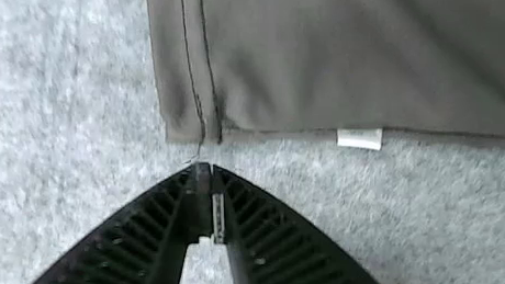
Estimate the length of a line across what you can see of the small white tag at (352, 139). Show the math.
True size ≈ 1.7 cm
Endpoints: (337, 139), (381, 139)
Size in the image = 381 - 337 = 44 px
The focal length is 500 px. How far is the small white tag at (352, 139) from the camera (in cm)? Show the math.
Depth = focal length × true size / size in the image = 500 × 1.7 / 44 = 19.3 cm
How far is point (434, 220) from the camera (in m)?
0.20
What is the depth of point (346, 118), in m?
0.19
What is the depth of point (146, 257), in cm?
9.7
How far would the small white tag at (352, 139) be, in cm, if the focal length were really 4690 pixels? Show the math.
Depth = focal length × true size / size in the image = 4690 × 1.7 / 44 = 181.2 cm
